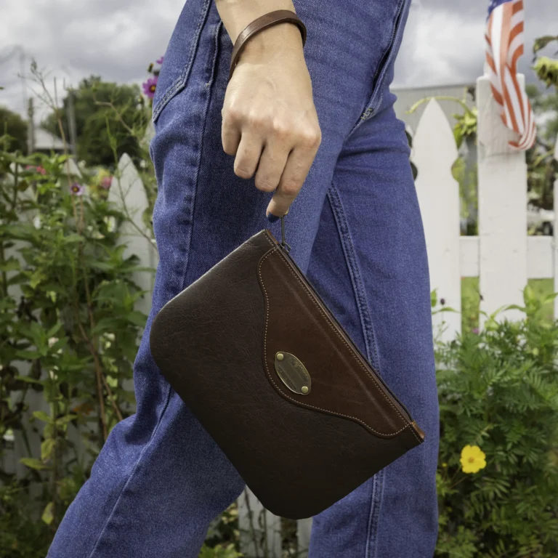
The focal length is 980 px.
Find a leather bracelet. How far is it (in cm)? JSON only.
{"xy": [261, 25], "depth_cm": 81.3}
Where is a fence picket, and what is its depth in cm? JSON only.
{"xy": [500, 209], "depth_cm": 205.5}
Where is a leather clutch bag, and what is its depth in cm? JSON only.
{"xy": [278, 381], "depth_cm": 85.7}
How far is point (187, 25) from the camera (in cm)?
89.8
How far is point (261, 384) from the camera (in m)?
0.86
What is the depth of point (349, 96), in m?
0.91
